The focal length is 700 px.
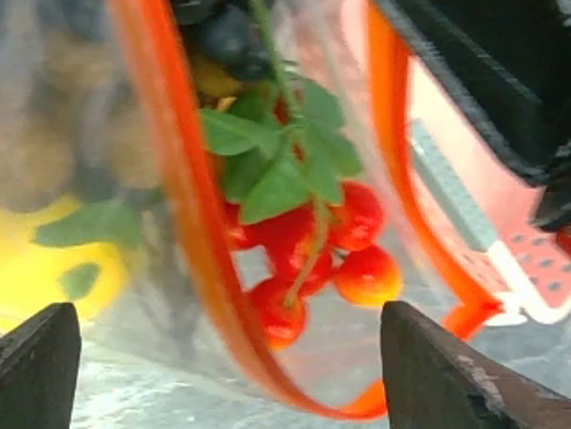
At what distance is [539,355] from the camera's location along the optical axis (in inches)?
19.49

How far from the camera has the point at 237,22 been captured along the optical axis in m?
0.199

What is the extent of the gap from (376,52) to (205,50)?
0.223ft

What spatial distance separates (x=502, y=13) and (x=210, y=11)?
0.098 metres

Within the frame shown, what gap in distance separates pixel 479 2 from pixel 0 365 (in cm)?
10.0

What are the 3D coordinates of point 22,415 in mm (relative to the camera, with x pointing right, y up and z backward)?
(-41, -31, -105)

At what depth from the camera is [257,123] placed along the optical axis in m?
0.210

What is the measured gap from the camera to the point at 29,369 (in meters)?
0.109

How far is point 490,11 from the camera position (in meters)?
0.123

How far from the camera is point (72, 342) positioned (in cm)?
13.9

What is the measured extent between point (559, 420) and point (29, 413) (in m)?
0.078

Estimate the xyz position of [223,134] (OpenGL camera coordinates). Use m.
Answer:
(-0.019, 0.023, -0.204)

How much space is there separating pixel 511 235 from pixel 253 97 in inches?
11.41

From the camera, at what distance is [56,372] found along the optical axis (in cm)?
12.5

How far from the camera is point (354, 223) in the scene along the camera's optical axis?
0.241 meters

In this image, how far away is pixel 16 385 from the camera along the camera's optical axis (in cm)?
10.3

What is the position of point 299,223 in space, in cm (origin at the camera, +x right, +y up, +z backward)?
(0.4, -0.3, -22.6)
